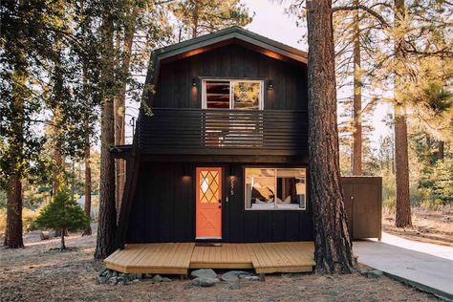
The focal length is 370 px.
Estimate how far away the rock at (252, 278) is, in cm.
738.5
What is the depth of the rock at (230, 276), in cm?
747.7
